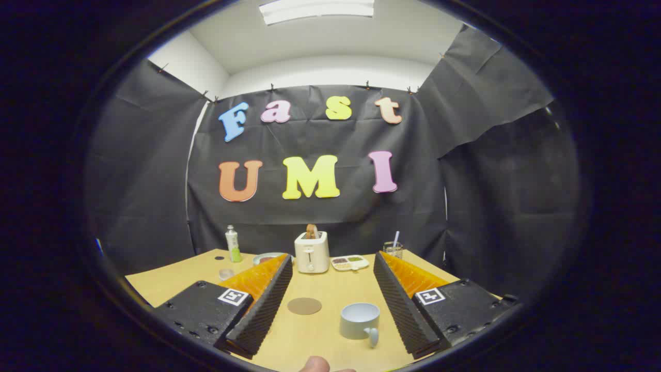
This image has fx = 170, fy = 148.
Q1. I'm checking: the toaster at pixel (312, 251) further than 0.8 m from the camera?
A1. no

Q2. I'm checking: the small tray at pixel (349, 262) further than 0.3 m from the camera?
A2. yes

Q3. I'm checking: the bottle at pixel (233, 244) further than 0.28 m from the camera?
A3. yes

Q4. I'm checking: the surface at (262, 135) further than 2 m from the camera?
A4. no

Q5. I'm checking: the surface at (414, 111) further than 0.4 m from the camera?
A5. yes

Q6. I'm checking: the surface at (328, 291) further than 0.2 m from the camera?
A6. yes

